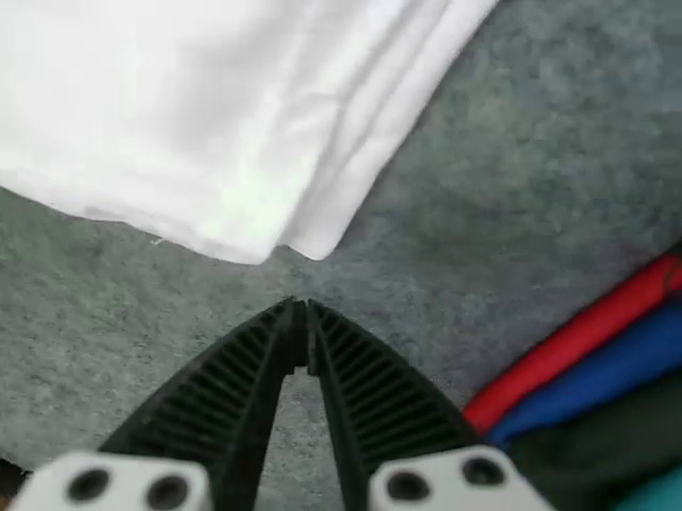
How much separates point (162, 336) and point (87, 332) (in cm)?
3.1

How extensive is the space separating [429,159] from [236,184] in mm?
57

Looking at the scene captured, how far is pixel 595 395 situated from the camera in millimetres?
144

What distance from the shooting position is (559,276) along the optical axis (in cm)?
15.3

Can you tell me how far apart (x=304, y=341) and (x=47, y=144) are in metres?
0.097

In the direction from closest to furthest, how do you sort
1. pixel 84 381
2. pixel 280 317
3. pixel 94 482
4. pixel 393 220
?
1. pixel 94 482
2. pixel 280 317
3. pixel 393 220
4. pixel 84 381

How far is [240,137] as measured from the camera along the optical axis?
138 millimetres

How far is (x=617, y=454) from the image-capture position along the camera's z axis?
0.132 m

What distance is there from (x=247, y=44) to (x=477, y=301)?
4.18 inches

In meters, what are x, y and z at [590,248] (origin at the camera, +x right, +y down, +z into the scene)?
(0.077, -0.001, 0.146)

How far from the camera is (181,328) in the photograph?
7.27 inches

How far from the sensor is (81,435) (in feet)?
0.770

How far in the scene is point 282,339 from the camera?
11.8 cm

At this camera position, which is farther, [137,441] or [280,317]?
[280,317]

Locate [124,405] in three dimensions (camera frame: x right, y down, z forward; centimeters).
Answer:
(-9.4, 6.9, 21.7)

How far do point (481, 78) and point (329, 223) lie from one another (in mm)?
59

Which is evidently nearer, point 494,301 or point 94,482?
point 94,482

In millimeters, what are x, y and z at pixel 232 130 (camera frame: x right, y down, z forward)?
(-29, -34, 136)

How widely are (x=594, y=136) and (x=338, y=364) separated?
89mm

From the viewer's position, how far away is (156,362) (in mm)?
198

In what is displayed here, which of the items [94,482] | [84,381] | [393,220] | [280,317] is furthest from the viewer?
[84,381]

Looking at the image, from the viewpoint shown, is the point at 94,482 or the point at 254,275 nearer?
the point at 94,482

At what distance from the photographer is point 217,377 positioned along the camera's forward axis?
3.96 inches
